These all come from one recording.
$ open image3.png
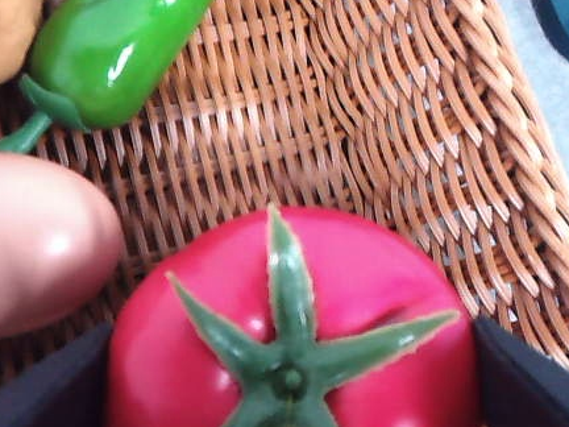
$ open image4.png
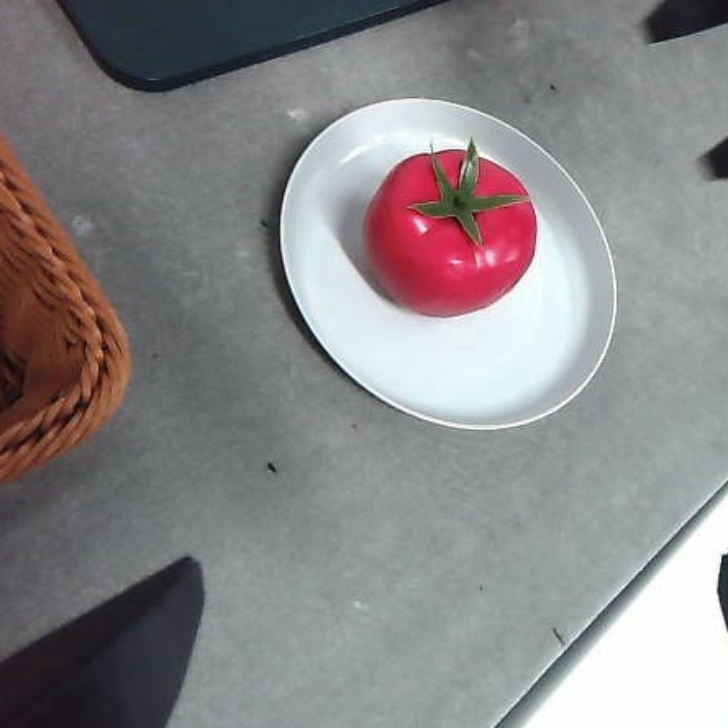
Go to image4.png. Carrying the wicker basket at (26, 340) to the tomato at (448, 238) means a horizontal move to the right in the frame.
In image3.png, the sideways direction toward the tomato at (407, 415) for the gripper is right.
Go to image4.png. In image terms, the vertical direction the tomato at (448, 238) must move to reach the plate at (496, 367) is down.
